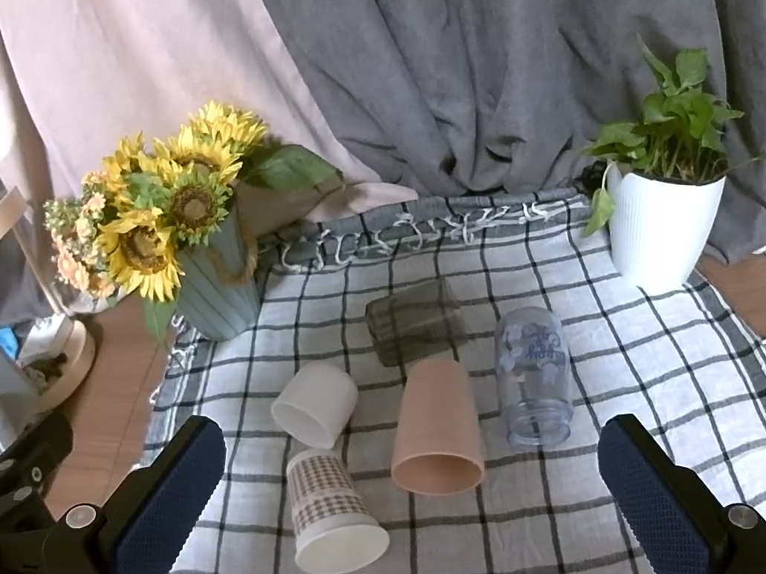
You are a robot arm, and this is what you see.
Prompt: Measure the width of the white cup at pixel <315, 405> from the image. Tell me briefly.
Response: It measures about 6.5 centimeters.

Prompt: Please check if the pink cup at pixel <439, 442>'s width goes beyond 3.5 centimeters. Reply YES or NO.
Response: YES

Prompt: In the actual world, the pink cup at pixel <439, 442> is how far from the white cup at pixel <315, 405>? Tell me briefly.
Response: Best guess: 12.2 centimeters.

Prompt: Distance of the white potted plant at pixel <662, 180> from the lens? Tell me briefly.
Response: Roughly 39.8 centimeters from the viewpoint.

